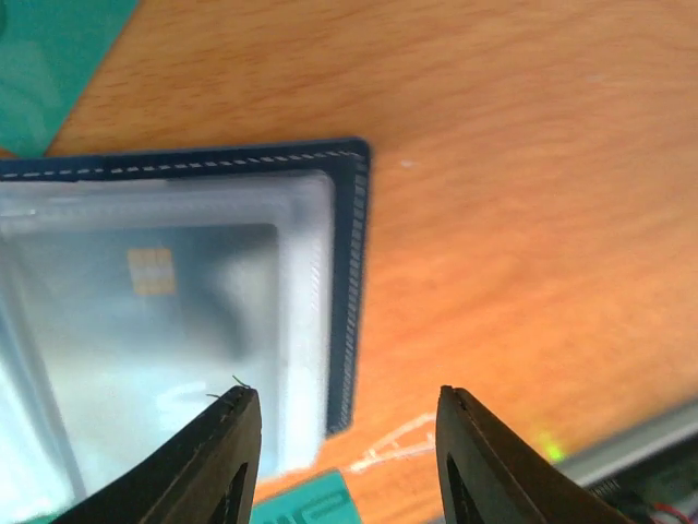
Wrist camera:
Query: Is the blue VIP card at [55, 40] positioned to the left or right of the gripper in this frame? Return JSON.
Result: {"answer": "left"}
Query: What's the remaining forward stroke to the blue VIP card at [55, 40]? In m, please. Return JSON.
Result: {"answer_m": 0.010}
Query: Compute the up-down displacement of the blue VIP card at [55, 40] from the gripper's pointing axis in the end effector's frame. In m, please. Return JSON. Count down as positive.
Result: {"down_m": -0.074}
